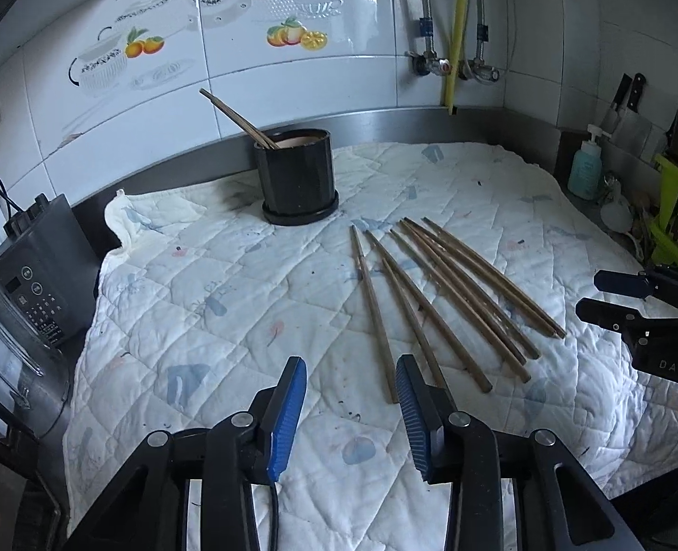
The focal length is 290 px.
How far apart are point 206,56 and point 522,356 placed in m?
0.547

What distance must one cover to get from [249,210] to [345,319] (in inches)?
10.54

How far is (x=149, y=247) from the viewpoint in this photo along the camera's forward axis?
390 mm

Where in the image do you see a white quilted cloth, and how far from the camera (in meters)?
(217,299), 0.293 meters

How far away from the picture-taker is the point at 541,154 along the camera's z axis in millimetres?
508

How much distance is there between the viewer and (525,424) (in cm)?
16.3

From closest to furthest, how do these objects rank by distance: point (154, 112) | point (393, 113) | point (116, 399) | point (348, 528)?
point (348, 528)
point (116, 399)
point (154, 112)
point (393, 113)

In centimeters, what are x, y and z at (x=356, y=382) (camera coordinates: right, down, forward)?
(1.3, 8.1, 21.1)

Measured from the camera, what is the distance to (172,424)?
18.7cm

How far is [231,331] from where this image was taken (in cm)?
25.9

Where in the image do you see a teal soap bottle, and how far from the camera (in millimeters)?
(585, 167), 401 millimeters

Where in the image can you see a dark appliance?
(31,280)

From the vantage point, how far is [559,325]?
21.4cm

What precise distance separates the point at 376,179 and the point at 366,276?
0.248 metres

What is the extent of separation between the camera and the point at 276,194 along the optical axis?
0.371m

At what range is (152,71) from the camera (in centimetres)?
29.6

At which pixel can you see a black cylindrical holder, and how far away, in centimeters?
(297, 175), 35.0 centimeters

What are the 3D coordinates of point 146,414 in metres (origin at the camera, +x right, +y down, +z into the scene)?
(-0.167, 0.116, 0.192)

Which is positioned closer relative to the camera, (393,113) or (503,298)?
(503,298)

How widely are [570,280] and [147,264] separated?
550 millimetres
